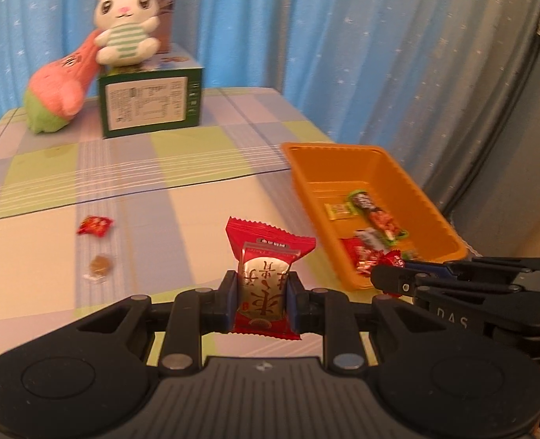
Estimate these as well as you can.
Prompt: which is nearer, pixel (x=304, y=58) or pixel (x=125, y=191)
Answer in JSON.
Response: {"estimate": "pixel (x=125, y=191)"}

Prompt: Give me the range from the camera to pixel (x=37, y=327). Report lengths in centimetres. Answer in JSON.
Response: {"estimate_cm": 23.1}

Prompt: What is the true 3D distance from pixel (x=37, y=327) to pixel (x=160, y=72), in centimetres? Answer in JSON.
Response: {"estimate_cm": 45.3}

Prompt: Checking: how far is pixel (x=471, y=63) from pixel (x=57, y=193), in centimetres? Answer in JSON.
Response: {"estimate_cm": 126.4}

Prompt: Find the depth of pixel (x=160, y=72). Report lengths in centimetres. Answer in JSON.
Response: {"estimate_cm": 45.7}

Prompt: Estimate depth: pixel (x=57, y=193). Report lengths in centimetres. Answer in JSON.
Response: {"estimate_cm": 36.9}

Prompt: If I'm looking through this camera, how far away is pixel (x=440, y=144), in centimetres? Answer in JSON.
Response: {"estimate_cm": 101.0}

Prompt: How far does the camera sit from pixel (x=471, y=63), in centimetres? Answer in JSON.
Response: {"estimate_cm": 77.7}

